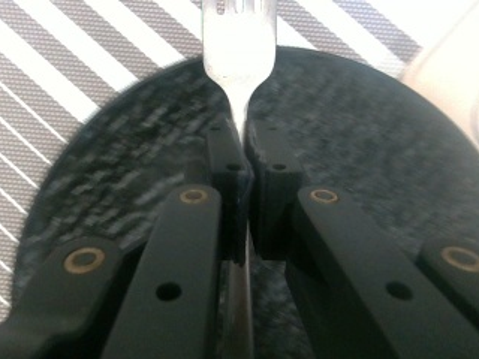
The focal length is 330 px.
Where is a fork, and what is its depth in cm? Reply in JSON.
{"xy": [238, 30], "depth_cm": 11.5}
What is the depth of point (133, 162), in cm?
13.8
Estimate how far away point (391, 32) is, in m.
0.155
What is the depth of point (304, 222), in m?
0.075
